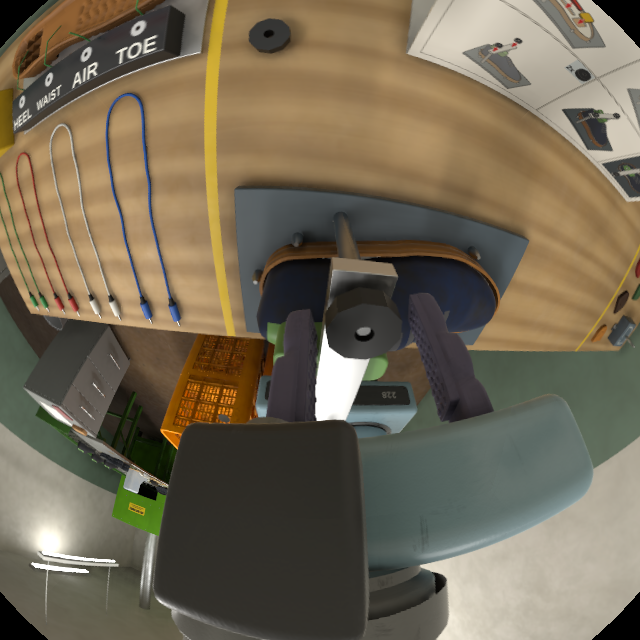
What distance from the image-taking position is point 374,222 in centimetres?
22.1

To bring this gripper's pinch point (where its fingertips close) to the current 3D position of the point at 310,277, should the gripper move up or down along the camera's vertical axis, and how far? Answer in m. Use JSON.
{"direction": "up", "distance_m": 0.035}

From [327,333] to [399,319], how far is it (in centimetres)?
3.1

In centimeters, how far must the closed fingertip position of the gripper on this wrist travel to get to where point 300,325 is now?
1.5

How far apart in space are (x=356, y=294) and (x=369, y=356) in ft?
0.106

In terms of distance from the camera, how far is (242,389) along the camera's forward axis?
1163 mm

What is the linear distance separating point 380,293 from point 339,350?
0.031 meters

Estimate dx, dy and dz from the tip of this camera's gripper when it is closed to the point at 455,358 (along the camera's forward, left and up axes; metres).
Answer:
(-0.042, -0.048, -0.013)

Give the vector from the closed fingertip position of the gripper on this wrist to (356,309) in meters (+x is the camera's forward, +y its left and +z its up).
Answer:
(-0.022, -0.016, 0.005)

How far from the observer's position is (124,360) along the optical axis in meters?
1.558

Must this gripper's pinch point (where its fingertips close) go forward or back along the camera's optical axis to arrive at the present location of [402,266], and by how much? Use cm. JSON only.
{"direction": "forward", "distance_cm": 8.8}

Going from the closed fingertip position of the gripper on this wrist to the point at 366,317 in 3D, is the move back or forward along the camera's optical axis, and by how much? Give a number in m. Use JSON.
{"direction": "back", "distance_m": 0.019}

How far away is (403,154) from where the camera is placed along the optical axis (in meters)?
0.187

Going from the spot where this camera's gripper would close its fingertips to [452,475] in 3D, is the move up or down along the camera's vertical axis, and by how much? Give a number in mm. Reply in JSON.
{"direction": "down", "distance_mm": 32}

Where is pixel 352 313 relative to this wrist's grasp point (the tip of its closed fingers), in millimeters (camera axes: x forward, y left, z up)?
(-20, -15, 3)

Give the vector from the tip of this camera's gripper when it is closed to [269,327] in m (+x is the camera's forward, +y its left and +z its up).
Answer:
(0.068, 0.036, -0.005)

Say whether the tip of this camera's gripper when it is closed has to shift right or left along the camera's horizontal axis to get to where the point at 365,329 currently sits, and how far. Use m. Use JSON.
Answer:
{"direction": "right", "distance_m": 0.022}

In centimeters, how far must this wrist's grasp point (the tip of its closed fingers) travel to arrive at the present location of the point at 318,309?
7.0

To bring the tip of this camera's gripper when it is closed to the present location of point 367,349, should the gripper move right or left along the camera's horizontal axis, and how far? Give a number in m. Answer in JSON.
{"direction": "right", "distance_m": 0.024}

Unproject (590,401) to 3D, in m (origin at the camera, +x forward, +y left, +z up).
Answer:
(0.514, -1.008, -0.304)
